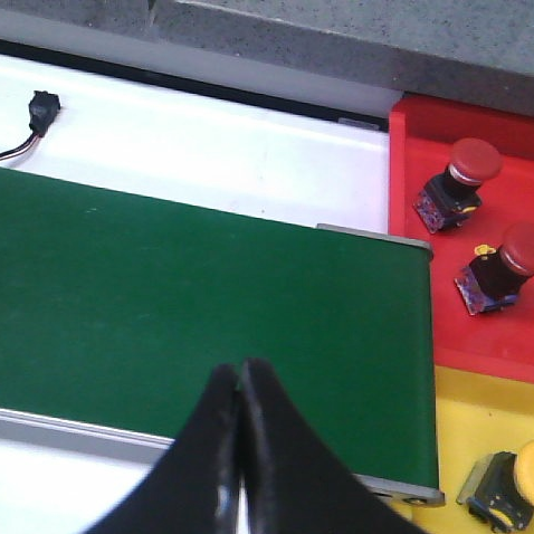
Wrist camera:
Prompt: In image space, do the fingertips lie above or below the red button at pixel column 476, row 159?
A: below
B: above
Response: A

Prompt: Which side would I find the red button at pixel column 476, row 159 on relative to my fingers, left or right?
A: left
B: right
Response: B

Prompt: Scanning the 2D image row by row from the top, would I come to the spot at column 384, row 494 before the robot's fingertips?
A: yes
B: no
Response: B

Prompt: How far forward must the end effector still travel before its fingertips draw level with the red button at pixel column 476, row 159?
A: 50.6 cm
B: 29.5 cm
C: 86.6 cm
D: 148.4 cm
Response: B

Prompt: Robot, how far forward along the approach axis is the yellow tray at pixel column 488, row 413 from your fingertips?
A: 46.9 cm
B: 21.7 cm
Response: B

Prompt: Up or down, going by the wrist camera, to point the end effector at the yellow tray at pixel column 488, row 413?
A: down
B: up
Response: A

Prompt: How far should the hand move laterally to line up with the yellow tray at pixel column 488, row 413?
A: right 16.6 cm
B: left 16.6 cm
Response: A

